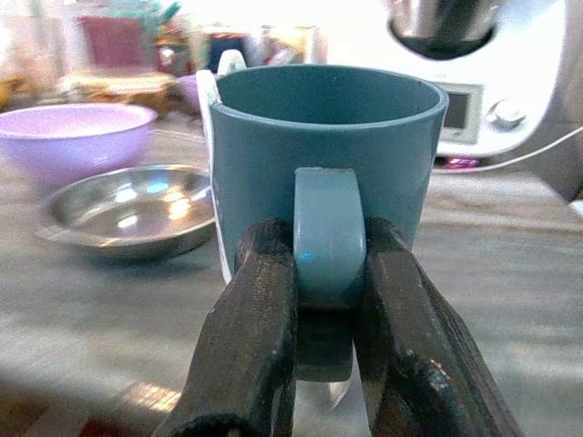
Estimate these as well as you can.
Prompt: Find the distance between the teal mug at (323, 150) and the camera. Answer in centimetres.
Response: 8.6 centimetres.

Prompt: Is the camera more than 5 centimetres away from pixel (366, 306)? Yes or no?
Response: Yes.

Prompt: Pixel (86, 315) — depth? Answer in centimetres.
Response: 25.1 centimetres.

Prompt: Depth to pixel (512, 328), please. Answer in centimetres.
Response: 23.9 centimetres.

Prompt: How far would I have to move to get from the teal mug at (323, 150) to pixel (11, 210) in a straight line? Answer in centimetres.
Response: 43.3 centimetres.

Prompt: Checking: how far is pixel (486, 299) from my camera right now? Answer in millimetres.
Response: 266 millimetres.

